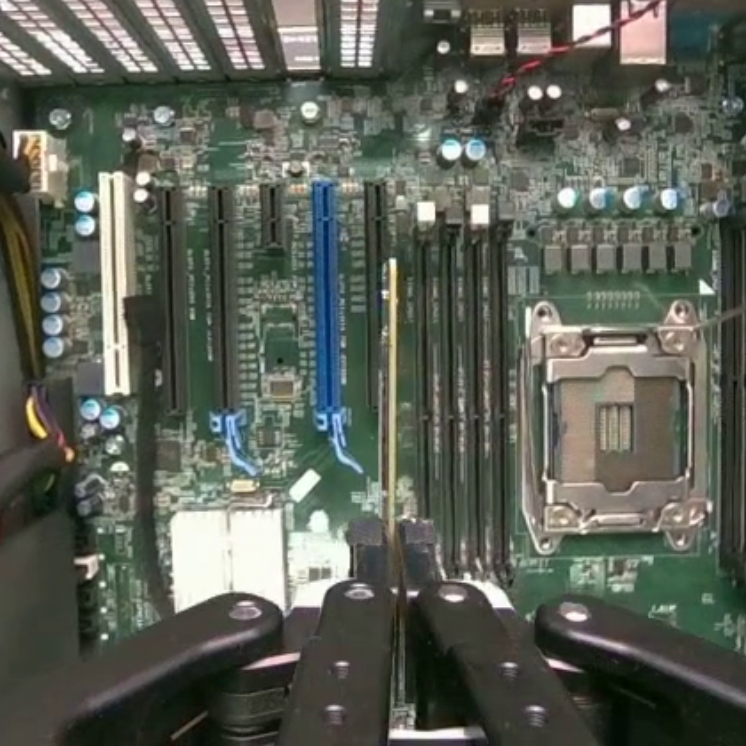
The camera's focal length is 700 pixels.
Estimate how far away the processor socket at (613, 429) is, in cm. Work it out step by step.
Real size ~ 8.3 cm
Edge pixels: (612, 328), (615, 532)
Size in the image = sqrt((615 - 612)**2 + (532 - 328)**2) = 204 px
Distance = focal length * real size / size in the image = 700 * 8.3 / 204 = 28.5 cm
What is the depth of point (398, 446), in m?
0.284
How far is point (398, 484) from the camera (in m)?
0.286
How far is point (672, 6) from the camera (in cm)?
26.0
